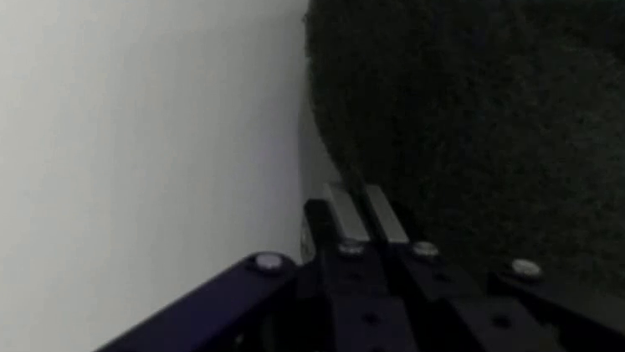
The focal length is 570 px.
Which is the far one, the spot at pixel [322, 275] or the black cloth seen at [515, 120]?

The farther one is the black cloth seen at [515, 120].

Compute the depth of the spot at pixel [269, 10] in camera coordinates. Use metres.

0.182 m or so.

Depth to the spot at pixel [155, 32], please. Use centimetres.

Roughly 17.6 cm from the viewpoint.

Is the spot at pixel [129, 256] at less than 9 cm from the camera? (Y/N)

N

